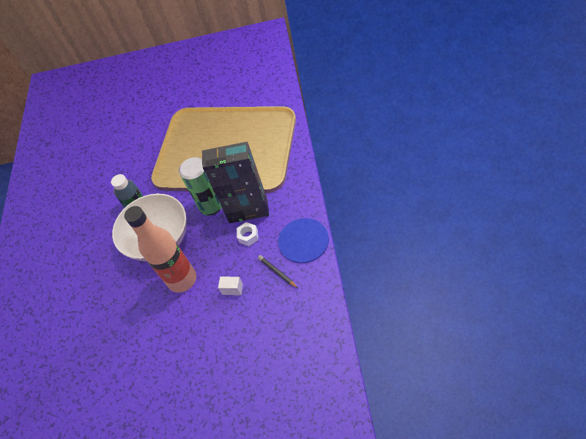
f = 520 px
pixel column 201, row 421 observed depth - 863 millimeters
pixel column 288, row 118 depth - 1201 millimeters
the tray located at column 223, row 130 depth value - 1212 millimeters
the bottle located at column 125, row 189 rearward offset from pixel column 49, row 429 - 166 millimeters
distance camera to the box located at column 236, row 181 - 960 millimeters
